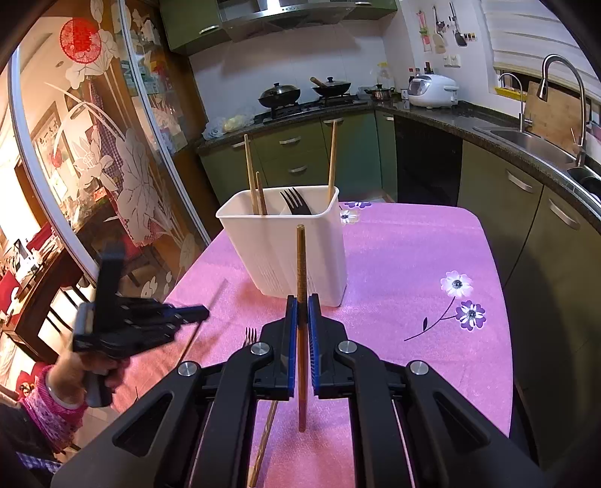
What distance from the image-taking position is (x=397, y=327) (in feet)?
0.88

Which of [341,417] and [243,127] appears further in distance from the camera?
[243,127]

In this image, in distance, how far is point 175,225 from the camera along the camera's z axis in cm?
107.4

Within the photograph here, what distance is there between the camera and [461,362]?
0.20 metres

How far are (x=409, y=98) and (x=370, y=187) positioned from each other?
2.696ft

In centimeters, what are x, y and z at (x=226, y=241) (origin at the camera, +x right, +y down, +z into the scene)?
(-16.3, -1.3, 51.7)

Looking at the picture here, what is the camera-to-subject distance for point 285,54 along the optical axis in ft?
4.84

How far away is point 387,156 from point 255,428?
65.82 inches

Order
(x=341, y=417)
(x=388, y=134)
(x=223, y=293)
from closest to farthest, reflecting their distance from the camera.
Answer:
(x=341, y=417) < (x=223, y=293) < (x=388, y=134)

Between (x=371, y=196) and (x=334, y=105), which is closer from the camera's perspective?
(x=334, y=105)

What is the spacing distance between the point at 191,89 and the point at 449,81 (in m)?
1.92

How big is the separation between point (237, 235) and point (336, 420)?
246 mm

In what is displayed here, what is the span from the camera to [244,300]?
1.212 ft

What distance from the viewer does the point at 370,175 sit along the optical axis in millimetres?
1699

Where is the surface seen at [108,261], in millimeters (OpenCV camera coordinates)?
(-169, 12, 156)

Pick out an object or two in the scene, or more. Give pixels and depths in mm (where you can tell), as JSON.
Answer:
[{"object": "glass partition", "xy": [112, 150]}, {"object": "black fork", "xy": [295, 201], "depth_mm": 286}, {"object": "darker chopstick", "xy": [301, 263]}, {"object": "holder", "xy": [286, 248], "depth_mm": 262}, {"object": "sink", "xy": [525, 138]}, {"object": "pink foam mat", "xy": [412, 263], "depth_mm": 343}]

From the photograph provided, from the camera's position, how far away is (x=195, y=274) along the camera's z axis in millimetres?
452

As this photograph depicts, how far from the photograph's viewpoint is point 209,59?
4.620 ft
